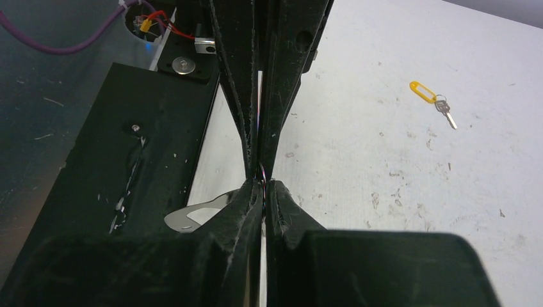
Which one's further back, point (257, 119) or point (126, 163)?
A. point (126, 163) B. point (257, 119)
A. point (126, 163)
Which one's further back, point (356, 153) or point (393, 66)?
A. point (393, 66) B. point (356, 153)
A. point (393, 66)
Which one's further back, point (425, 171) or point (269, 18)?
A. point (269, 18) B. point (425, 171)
B. point (425, 171)
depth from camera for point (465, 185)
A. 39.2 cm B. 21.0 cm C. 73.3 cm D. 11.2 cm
A. 39.2 cm
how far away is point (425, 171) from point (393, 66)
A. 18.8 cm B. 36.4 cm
A. 18.8 cm
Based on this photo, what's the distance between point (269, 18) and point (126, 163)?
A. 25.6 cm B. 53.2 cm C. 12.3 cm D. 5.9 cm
A. 25.6 cm
